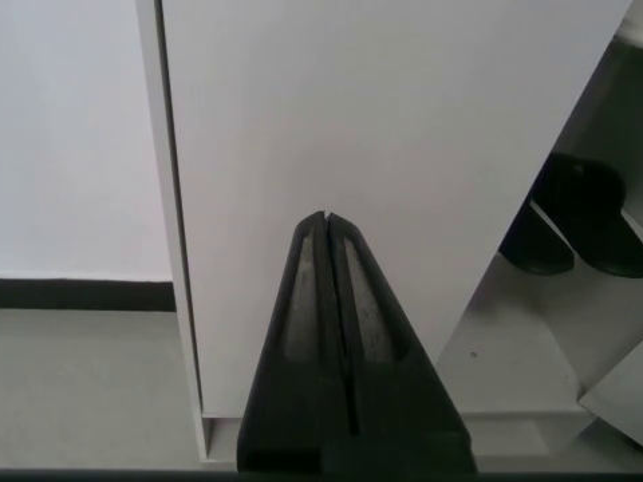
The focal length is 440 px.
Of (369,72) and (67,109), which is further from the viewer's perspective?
(67,109)

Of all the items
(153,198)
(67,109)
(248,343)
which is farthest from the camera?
(153,198)

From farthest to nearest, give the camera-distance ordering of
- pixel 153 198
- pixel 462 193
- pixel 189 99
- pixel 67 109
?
pixel 153 198 > pixel 67 109 > pixel 462 193 > pixel 189 99

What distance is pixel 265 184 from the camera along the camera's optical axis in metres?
0.314

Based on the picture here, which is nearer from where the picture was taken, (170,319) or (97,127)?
(97,127)

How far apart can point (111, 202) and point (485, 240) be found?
0.550 meters

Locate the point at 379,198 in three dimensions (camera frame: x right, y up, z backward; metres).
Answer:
(0.043, 0.032, -0.337)

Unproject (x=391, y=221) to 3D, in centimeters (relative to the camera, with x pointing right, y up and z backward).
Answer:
(5.5, 1.5, -35.4)

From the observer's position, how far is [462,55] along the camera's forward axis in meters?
0.273

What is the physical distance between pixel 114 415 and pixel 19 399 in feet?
0.518

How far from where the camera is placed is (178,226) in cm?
31.9

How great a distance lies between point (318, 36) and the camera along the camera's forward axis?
9.96 inches

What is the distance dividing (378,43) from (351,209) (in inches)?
4.81

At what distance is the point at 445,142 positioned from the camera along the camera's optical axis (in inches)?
12.28

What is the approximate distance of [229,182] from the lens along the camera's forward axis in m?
0.308

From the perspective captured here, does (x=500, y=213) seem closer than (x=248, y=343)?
Yes

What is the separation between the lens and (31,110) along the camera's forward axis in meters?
0.558

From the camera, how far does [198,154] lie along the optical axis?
0.952 feet

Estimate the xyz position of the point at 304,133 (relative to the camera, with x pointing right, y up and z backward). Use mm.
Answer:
(-12, 72, -292)

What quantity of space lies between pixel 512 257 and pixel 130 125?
20.11 inches

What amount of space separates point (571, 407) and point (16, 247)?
0.897m

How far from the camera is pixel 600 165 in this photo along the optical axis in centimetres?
57.6

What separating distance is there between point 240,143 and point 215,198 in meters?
0.049
